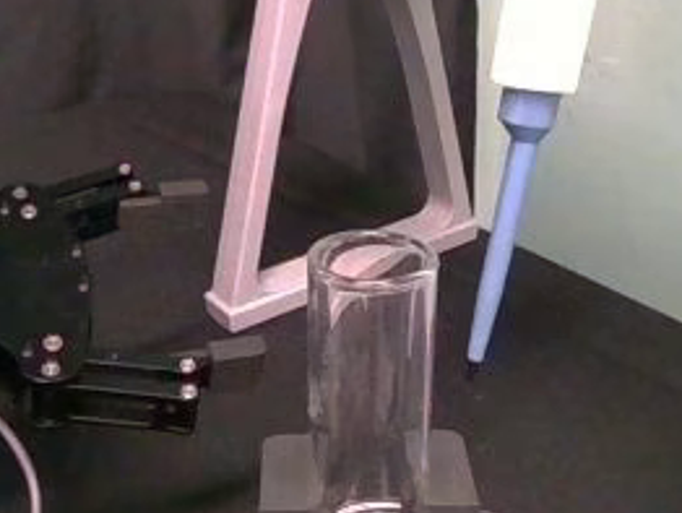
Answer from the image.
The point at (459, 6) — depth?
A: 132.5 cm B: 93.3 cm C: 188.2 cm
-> B
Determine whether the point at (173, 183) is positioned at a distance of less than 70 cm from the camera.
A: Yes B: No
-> A
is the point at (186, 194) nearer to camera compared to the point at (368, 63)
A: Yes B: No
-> A
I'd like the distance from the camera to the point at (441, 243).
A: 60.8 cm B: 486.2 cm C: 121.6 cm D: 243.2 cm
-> A
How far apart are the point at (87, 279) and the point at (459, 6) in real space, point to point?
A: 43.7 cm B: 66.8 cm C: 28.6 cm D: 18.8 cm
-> B
